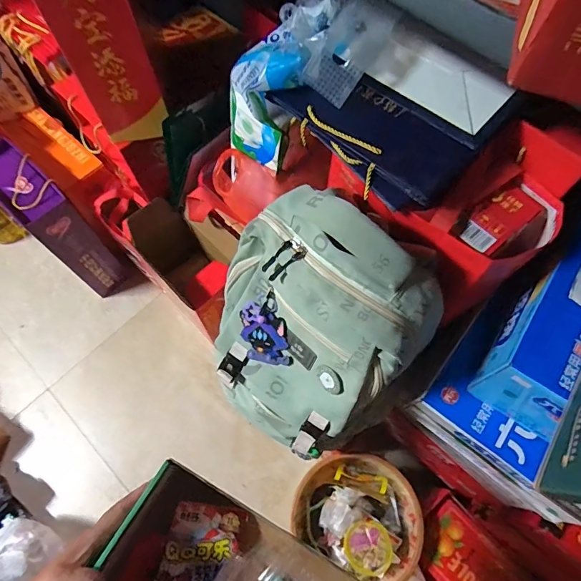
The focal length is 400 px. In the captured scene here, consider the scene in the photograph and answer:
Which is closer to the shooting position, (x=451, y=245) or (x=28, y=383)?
(x=451, y=245)

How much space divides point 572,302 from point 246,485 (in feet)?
3.176

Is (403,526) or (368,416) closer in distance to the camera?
(368,416)

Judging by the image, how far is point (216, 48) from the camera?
938 millimetres

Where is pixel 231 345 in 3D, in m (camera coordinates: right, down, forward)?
(-0.091, 0.084, 0.618)

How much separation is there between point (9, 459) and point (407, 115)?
141.0 cm

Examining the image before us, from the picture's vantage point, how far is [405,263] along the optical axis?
0.437m

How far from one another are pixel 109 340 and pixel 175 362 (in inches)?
10.33

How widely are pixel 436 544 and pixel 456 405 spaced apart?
0.488 meters

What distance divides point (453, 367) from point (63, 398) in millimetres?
1179

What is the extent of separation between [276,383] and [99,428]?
0.854 metres

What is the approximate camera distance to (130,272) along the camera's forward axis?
1.382 meters

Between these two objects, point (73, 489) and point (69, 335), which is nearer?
point (73, 489)

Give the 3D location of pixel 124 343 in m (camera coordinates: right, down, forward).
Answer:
(-0.546, 0.175, 1.316)

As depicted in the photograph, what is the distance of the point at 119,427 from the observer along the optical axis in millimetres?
1182

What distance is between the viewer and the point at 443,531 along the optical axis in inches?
34.30

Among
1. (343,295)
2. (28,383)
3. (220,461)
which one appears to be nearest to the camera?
(343,295)

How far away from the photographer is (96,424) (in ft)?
3.953

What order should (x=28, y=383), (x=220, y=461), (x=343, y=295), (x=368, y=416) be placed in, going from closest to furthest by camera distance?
(x=343, y=295), (x=368, y=416), (x=220, y=461), (x=28, y=383)

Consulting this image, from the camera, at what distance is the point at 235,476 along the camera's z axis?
1149 mm

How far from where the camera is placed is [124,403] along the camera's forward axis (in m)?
1.216

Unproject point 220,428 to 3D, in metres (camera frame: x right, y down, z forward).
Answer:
(-0.203, 0.403, 1.167)

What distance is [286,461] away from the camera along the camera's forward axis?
1.162 m
